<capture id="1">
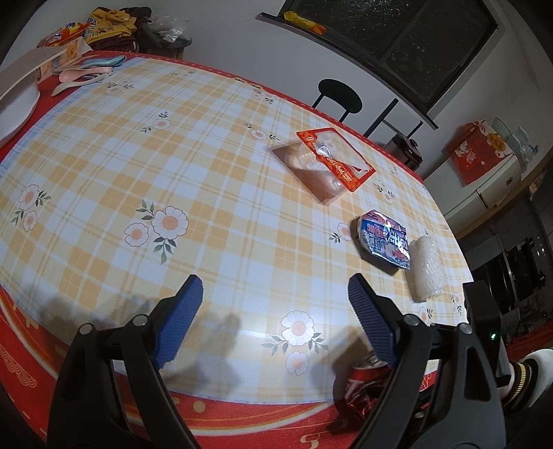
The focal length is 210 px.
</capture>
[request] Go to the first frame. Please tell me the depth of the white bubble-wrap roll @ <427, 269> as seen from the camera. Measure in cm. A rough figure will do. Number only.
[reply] 30
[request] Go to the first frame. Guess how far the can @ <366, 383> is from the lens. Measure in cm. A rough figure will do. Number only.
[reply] 16
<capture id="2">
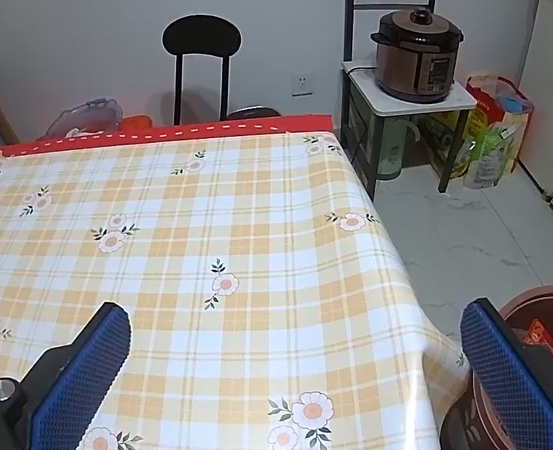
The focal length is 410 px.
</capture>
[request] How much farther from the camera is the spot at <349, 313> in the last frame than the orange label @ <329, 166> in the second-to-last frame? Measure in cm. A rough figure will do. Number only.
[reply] 11
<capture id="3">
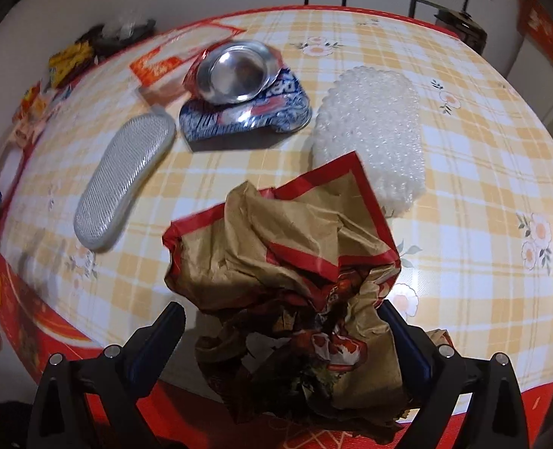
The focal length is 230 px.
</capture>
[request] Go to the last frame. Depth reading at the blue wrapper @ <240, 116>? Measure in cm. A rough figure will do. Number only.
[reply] 18
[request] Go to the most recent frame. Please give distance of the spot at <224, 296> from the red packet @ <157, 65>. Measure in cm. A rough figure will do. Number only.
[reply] 29
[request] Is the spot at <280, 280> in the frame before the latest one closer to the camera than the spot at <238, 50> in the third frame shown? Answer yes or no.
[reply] no
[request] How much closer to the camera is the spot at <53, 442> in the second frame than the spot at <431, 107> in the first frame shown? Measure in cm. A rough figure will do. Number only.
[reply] 120
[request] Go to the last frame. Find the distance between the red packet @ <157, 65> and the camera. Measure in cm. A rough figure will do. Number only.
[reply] 21
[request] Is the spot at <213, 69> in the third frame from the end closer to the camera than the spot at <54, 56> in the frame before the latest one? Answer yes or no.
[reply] yes
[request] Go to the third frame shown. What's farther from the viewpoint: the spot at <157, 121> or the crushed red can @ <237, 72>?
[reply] spot at <157, 121>
